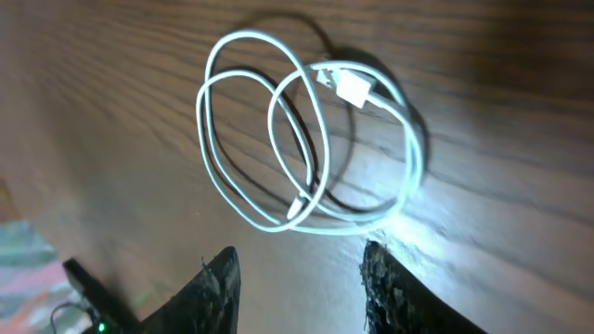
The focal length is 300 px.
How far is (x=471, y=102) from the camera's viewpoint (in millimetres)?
111

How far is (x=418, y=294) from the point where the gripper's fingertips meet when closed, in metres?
0.040

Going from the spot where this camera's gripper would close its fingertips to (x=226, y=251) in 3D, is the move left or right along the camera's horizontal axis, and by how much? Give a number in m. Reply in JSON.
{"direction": "left", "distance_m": 0.020}

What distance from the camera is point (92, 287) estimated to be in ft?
1.886

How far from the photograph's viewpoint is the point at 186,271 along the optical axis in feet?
1.024

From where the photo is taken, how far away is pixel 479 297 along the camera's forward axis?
136 millimetres

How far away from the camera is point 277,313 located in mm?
240

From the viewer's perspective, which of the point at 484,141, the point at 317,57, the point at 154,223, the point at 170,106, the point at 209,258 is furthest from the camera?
the point at 154,223

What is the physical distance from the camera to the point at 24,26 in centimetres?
32.9

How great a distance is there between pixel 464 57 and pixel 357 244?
0.346 feet

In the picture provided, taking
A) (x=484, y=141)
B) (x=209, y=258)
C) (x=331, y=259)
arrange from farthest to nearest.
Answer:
(x=209, y=258)
(x=331, y=259)
(x=484, y=141)

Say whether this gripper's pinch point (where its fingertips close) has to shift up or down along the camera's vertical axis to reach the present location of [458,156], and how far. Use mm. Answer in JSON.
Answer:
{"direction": "up", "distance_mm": 39}

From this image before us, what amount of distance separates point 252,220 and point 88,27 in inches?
8.46

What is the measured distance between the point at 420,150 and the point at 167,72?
17.6 centimetres

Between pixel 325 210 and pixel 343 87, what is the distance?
0.229 feet

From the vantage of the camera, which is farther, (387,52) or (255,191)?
(255,191)

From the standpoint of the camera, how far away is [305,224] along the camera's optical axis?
0.607ft

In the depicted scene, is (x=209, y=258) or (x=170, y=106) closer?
(x=170, y=106)

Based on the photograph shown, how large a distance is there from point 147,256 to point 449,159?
0.360 metres

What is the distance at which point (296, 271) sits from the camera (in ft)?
0.677

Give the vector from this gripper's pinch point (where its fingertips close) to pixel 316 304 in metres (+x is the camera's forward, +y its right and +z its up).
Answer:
(0.112, 0.016, -0.061)

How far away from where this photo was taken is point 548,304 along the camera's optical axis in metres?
0.121

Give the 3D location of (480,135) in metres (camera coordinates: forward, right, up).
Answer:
(0.114, 0.071, 0.011)

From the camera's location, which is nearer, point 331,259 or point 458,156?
point 458,156

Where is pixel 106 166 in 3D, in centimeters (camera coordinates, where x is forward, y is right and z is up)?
(33.6, -21.1, -0.1)

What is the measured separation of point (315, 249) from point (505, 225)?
0.338 feet

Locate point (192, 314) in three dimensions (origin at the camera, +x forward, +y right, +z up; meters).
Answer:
(0.060, -0.021, -0.030)
